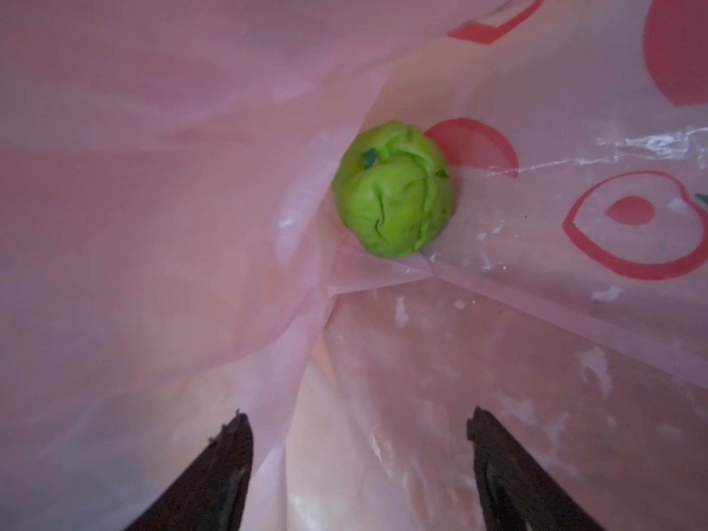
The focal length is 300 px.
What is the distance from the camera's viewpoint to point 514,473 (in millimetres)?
71

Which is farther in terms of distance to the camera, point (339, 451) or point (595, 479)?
point (339, 451)

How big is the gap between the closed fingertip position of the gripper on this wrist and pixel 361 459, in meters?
0.10

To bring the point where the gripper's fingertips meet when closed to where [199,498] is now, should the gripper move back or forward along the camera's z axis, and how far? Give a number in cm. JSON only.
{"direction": "back", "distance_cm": 2.7}

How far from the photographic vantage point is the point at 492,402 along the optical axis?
0.14 metres

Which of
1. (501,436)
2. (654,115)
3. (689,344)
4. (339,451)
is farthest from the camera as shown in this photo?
(339,451)

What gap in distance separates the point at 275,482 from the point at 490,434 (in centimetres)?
18.2

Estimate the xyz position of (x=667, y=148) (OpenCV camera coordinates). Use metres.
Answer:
(0.141, -0.049, 0.127)

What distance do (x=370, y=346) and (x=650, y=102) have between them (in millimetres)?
189

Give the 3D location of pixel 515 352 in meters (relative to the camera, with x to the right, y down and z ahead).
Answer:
(0.078, 0.039, 0.141)

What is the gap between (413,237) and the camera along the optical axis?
0.16 metres

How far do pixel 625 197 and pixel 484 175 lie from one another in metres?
0.07

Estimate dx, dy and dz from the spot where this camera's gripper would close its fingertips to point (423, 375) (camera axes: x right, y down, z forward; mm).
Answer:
(35, 8, 71)

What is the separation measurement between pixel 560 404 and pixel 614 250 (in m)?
0.07

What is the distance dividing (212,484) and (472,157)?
0.19m

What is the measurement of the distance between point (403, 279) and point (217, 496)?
0.463 ft

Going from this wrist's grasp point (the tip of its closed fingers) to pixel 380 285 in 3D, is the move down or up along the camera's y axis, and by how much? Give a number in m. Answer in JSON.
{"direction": "up", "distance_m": 0.037}

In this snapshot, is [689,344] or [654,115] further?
[654,115]

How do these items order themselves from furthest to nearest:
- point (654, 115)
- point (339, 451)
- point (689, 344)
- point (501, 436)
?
point (339, 451) → point (654, 115) → point (689, 344) → point (501, 436)

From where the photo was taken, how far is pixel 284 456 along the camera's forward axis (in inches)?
8.41

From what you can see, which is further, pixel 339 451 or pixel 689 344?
pixel 339 451

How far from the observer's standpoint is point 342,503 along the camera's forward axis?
0.578 feet

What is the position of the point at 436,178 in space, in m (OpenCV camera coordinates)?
(0.042, -0.042, 0.150)

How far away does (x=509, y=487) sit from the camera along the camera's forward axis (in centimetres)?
7.5

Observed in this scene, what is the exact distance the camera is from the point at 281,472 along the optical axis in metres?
0.21

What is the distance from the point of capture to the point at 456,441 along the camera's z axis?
146 millimetres

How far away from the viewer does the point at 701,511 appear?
95 mm
